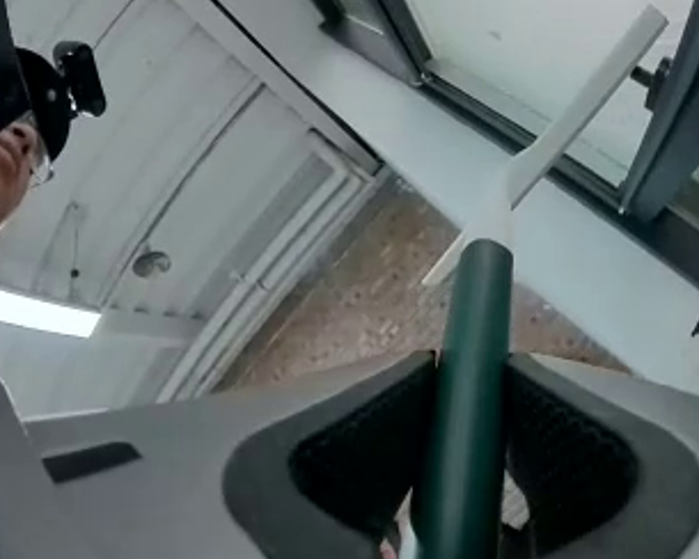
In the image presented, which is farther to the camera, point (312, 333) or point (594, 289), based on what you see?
point (312, 333)

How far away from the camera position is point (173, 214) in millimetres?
2154

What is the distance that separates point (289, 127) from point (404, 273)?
119.3cm

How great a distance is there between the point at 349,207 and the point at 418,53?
1.58 meters

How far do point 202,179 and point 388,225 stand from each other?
48.06 inches

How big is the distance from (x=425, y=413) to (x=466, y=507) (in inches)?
1.19

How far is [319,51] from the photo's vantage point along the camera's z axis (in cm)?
141.5

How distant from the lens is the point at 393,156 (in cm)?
109.7

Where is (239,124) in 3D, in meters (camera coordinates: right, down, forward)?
(-0.673, -0.845, 1.941)

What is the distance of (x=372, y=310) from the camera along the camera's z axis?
239.6cm

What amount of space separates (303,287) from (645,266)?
2.33 meters

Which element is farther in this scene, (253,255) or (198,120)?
(253,255)

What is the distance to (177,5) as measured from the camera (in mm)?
1286

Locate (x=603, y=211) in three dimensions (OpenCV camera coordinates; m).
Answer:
(0.628, -0.147, 0.701)

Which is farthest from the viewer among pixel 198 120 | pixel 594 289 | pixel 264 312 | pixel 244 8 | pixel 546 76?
pixel 264 312

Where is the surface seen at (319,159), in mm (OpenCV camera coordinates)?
(-236, -824, 2407)

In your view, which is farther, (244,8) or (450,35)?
(244,8)

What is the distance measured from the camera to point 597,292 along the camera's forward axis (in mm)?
731

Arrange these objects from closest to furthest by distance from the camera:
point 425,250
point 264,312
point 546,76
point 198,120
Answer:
point 546,76 → point 198,120 → point 425,250 → point 264,312

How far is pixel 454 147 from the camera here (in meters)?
0.98

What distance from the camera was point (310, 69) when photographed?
4.627ft

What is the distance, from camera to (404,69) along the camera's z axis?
39.12 inches

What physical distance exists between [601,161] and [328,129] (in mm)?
1762
